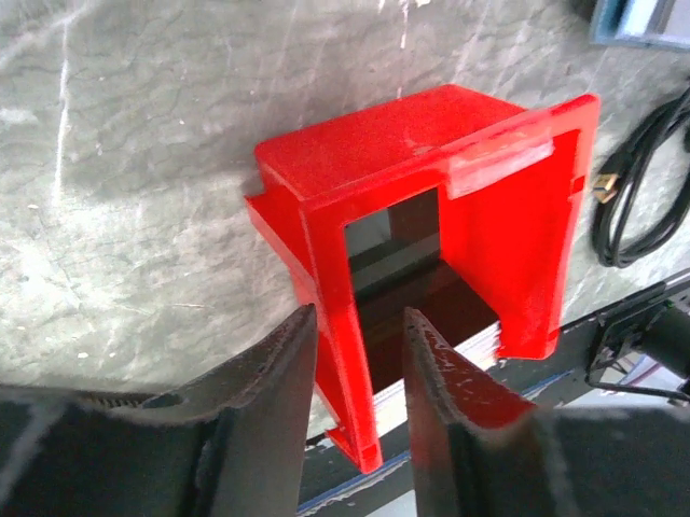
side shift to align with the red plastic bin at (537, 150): 0.06 meters right
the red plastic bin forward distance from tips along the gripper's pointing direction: 0.05 meters
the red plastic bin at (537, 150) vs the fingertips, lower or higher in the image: higher
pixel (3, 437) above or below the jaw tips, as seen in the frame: below
